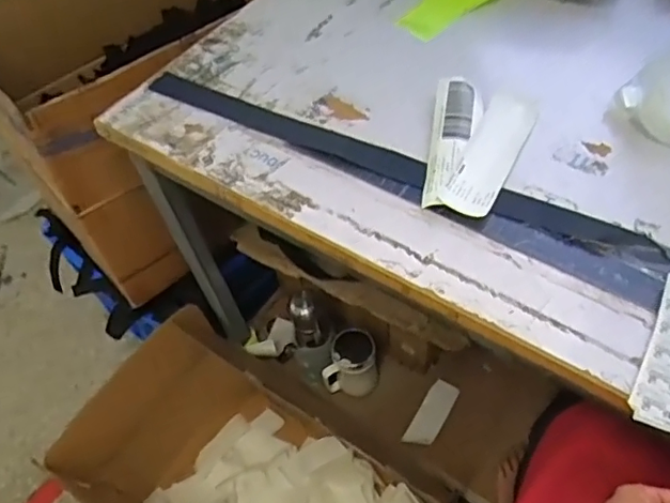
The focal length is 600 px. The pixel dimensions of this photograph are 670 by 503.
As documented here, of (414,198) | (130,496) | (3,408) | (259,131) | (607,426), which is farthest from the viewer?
(3,408)

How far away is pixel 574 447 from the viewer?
523 millimetres

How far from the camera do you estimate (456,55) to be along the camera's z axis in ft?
2.503

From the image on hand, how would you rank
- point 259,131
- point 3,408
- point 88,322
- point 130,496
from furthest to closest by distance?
point 88,322 → point 3,408 → point 130,496 → point 259,131

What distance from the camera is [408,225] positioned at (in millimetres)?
624

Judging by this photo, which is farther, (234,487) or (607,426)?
(234,487)

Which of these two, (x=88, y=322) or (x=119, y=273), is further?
(x=88, y=322)

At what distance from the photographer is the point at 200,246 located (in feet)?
3.086

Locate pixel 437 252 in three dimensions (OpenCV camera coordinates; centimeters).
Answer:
(10.2, 0.1, 59.7)

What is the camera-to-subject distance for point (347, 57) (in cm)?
80.5

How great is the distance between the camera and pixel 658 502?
1.438 ft

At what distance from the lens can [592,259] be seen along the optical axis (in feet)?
1.875

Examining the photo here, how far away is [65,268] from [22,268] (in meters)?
0.449

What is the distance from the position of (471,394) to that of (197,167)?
61.2 cm

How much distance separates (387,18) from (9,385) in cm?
117.7

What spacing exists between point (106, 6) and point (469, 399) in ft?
3.150

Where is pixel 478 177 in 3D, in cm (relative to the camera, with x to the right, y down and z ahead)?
(15.1, -7.8, 63.4)

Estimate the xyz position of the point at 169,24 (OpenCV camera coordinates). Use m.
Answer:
(-0.318, -0.436, 1.213)

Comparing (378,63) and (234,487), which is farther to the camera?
(234,487)

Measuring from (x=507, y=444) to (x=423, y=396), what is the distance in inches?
6.69

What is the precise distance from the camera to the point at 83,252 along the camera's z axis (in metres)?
1.208

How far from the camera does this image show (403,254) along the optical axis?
0.604 meters

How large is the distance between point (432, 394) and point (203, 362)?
404 mm
